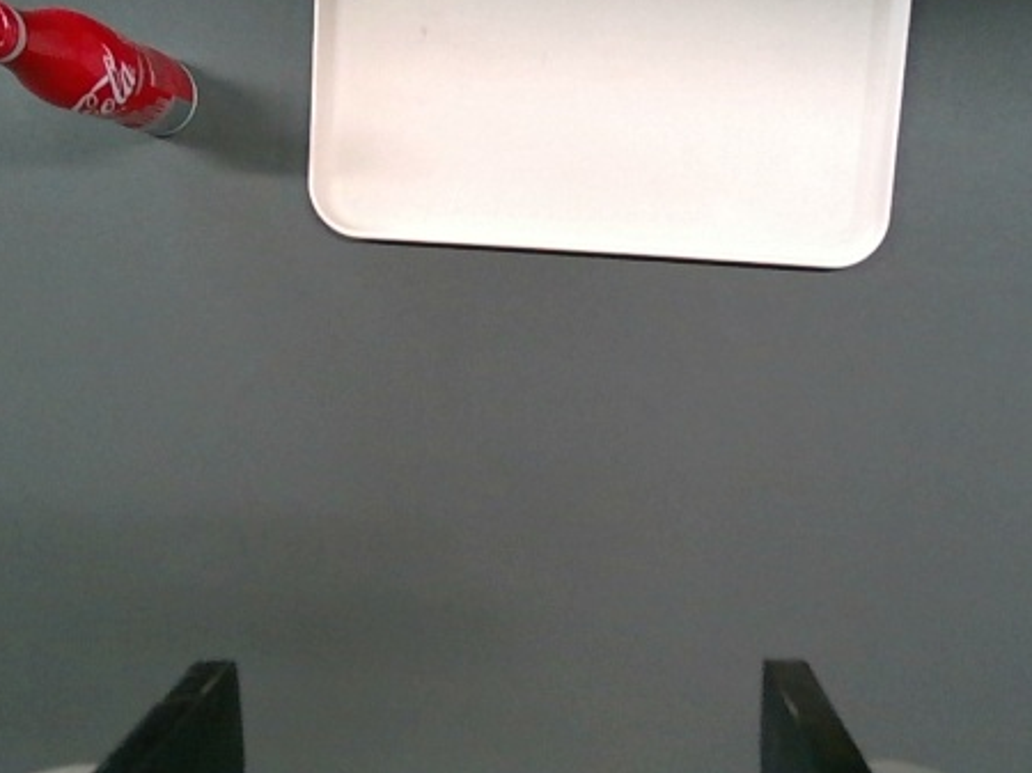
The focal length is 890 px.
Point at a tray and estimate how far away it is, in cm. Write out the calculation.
Position in the image: (599, 37)
Edge pixels: (316, 19), (904, 56)
Size in pixels = √((904 - 316)² + (56 - 19)²) = 589 px
Real size ≈ 38.2 cm
Distance from the camera = focal length · real size / size in pixels = 890 · 38.2 / 589 = 57.7 cm
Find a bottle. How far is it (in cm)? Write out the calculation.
Position in the image: (69, 60)
Edge pixels: (47, 102), (88, 17)
Size in pixels = √((88 - 47)² + (102 - 17)²) = 94 px
Real size ≈ 5.2 cm
Distance from the camera = focal length · real size / size in pixels = 890 · 5.2 / 94 = 49.2 cm
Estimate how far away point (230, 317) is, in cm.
59.1
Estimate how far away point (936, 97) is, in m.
0.572
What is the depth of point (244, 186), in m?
0.583
